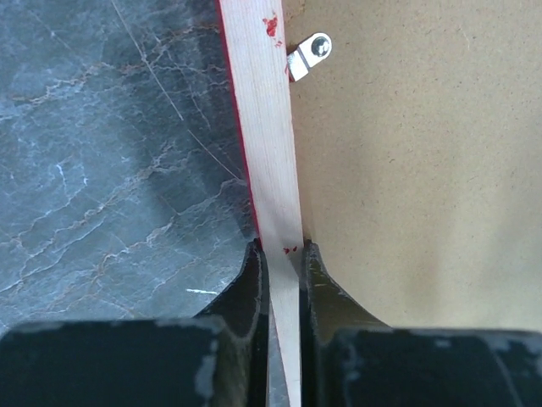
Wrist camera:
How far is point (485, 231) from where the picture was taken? 16.7 centimeters.
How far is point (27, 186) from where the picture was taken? 12.4 centimeters.
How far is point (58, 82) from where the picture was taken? 10.9 centimeters.
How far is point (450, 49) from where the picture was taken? 11.6 centimeters.
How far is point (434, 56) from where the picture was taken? 11.6 centimeters.
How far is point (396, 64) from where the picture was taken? 11.5 centimeters.
